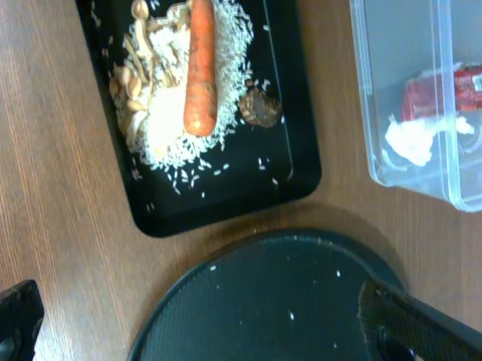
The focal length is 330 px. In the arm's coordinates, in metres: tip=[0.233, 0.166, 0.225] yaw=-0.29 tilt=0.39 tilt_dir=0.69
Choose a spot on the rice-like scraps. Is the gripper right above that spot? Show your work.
Rice-like scraps: pixel (172, 135)
Where the gripper would land: (148, 185)
Error right in the image ~ 0.022 m
Error up in the image ~ 0.047 m
Image right, in the arm's axes = (cos(yaw), sin(yaw)) = (cos(-0.29), sin(-0.29)) = (0.958, -0.286)
Image up, in the arm's axes = (-sin(yaw), cos(yaw)) = (0.286, 0.958)
Move = error right * image right + error up * image up = 0.022 * (0.958, -0.286) + 0.047 * (0.286, 0.958) = (0.035, 0.039) m
Target = tip + move = (0.233, 0.166) + (0.035, 0.039) = (0.268, 0.205) m
Length of the move = sqrt(0.035**2 + 0.039**2) = 0.052 m
Lined up (within 0.02 m)? 0.052 >= 0.02, so no
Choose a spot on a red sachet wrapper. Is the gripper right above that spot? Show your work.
Red sachet wrapper: pixel (475, 88)
Where the gripper would land: (148, 185)
Error right in the image ~ 0.355 m
Error up in the image ~ 0.106 m
Image right, in the arm's axes = (cos(yaw), sin(yaw)) = (cos(-0.29), sin(-0.29)) = (0.958, -0.286)
Image up, in the arm's axes = (-sin(yaw), cos(yaw)) = (0.286, 0.958)
Move = error right * image right + error up * image up = 0.355 * (0.958, -0.286) + 0.106 * (0.286, 0.958) = (0.370, 0.000) m
Target = tip + move = (0.233, 0.166) + (0.370, 0.000) = (0.603, 0.166) m
Length of the move = sqrt(0.370**2 + 0.000**2) = 0.370 m
Lined up (within 0.02 m)? 0.370 >= 0.02, so no
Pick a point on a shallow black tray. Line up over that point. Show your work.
Shallow black tray: pixel (283, 171)
Where the gripper would land: (148, 185)
Error right in the image ~ 0.144 m
Error up in the image ~ 0.012 m
Image right, in the arm's axes = (cos(yaw), sin(yaw)) = (cos(-0.29), sin(-0.29)) = (0.958, -0.286)
Image up, in the arm's axes = (-sin(yaw), cos(yaw)) = (0.286, 0.958)
Move = error right * image right + error up * image up = 0.144 * (0.958, -0.286) + 0.012 * (0.286, 0.958) = (0.141, -0.030) m
Target = tip + move = (0.233, 0.166) + (0.141, -0.030) = (0.374, 0.136) m
Length of the move = sqrt(0.141**2 + (-0.030)**2) = 0.144 m
Lined up before moving (within 0.02 m)? 0.144 >= 0.02, so no
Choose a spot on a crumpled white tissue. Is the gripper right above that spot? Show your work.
Crumpled white tissue: pixel (419, 139)
Where the gripper would land: (148, 185)
Error right in the image ~ 0.266 m
Error up in the image ~ 0.048 m
Image right, in the arm's axes = (cos(yaw), sin(yaw)) = (cos(-0.29), sin(-0.29)) = (0.958, -0.286)
Image up, in the arm's axes = (-sin(yaw), cos(yaw)) = (0.286, 0.958)
Move = error right * image right + error up * image up = 0.266 * (0.958, -0.286) + 0.048 * (0.286, 0.958) = (0.269, -0.030) m
Target = tip + move = (0.233, 0.166) + (0.269, -0.030) = (0.502, 0.136) m
Length of the move = sqrt(0.269**2 + (-0.030)**2) = 0.271 m
Lined up (within 0.02 m)? 0.271 >= 0.02, so no
